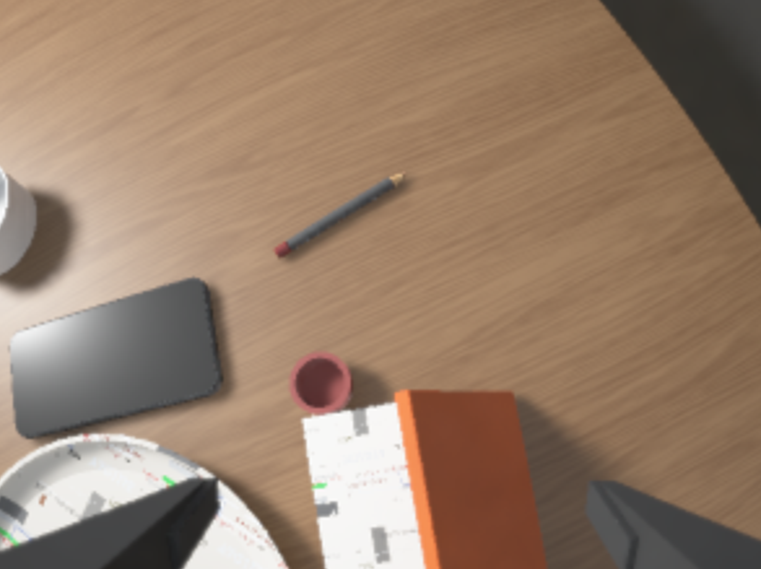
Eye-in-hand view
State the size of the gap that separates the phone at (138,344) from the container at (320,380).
47mm.
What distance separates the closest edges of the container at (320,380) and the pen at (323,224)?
68mm.
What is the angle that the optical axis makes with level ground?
71 deg.
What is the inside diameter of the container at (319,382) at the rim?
28mm.
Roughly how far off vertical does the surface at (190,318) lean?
90 deg.
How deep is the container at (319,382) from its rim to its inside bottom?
14mm.
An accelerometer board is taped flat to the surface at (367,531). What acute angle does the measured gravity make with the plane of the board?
90 deg.
